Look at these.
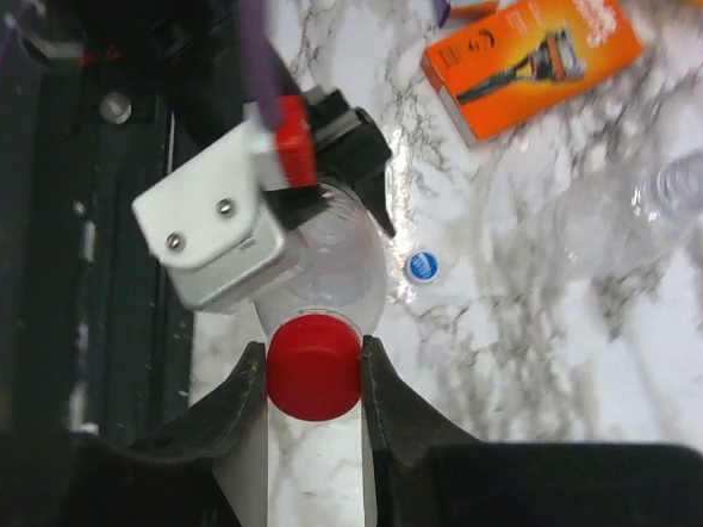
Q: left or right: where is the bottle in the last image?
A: right
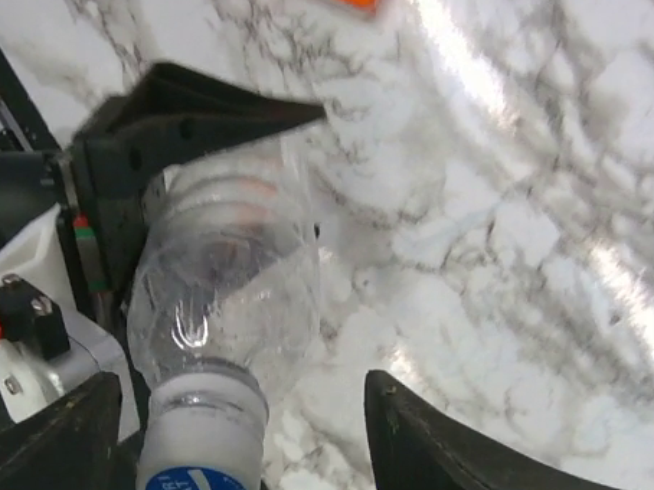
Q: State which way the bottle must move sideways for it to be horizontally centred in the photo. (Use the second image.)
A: right
